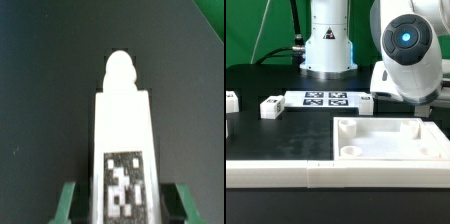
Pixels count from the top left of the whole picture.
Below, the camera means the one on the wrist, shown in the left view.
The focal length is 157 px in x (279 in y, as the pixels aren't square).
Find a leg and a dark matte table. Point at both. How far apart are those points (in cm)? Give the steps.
Leg: pixel (122, 140), depth ≈ 7.8 cm
Dark matte table: pixel (40, 90), depth ≈ 13.1 cm
Offset in the image plane ≈ 6.7 cm
Depth offset = 13.1 − 7.8 = 5.3 cm
Total distance = √(offset in the image plane² + depth offset²) = √(6.7² + 5.3²) = 8.5 cm
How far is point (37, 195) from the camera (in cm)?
10.2
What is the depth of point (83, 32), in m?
0.155
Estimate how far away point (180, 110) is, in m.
0.125
